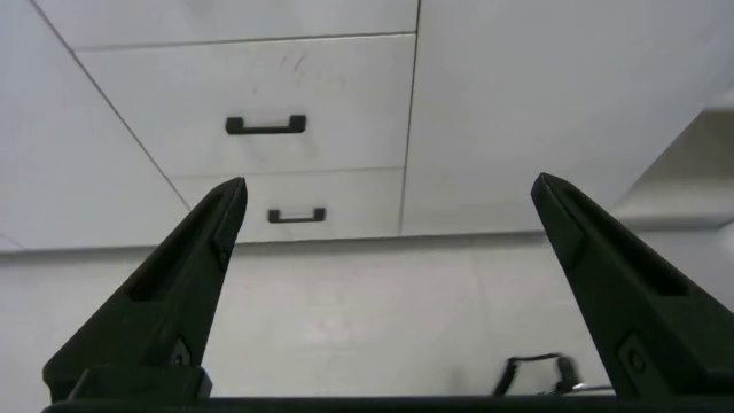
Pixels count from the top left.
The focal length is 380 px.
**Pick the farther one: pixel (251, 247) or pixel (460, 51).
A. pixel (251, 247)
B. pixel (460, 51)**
A

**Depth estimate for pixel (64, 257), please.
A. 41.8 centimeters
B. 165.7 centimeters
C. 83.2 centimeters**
C

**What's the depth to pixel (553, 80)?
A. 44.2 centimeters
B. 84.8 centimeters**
A

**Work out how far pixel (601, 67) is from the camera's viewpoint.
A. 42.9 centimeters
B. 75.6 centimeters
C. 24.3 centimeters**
A

